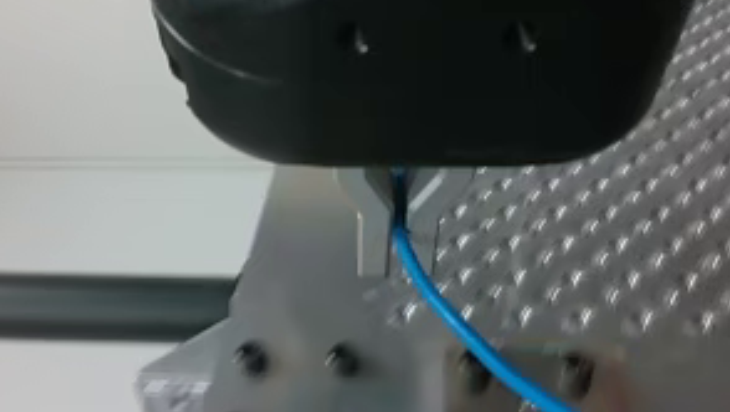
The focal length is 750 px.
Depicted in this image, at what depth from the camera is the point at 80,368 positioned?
110.7cm

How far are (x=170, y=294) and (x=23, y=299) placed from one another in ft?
0.209

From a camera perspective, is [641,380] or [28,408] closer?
[641,380]

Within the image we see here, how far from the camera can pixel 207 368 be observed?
0.264 metres

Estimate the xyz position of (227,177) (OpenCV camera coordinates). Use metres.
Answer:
(-0.287, -0.059, 1.562)

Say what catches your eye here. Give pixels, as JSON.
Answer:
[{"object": "thin blue cable", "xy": [440, 311]}]

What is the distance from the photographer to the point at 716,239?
0.963ft

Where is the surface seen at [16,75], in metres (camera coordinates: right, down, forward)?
(-0.688, -0.257, 1.479)

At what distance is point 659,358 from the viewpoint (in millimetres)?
246

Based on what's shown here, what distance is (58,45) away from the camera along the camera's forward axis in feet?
4.707

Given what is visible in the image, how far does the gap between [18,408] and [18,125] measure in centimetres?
71.0

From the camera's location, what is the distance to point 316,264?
28.9 centimetres

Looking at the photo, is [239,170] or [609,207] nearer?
[609,207]

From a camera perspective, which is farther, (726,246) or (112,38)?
(112,38)

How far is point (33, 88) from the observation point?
149.2 centimetres

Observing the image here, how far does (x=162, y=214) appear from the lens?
1.458 metres

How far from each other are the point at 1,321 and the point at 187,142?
49.85 inches

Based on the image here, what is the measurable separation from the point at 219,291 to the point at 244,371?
79 millimetres
